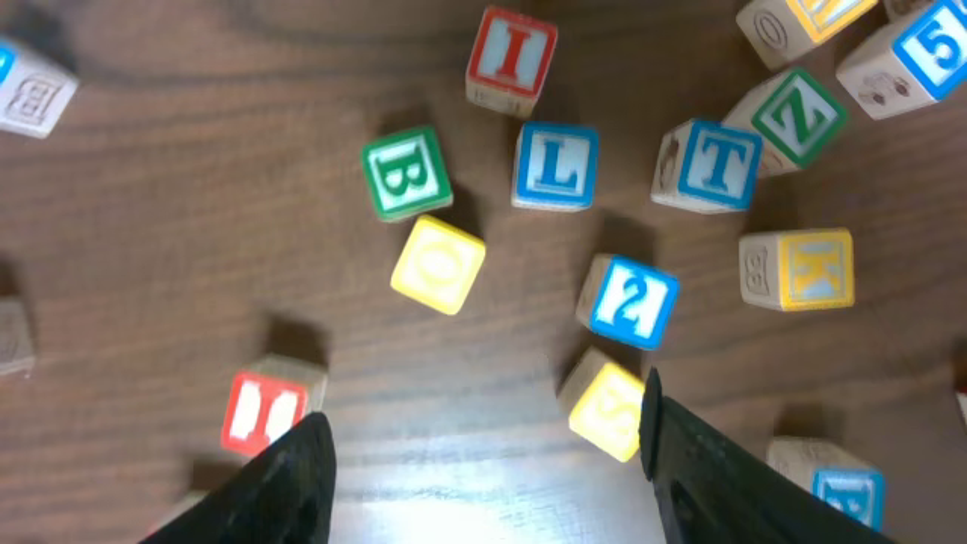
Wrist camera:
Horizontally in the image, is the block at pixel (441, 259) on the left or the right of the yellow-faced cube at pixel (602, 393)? left
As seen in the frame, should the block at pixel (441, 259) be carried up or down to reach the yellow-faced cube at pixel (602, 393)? down
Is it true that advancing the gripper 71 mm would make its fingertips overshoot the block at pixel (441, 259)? no
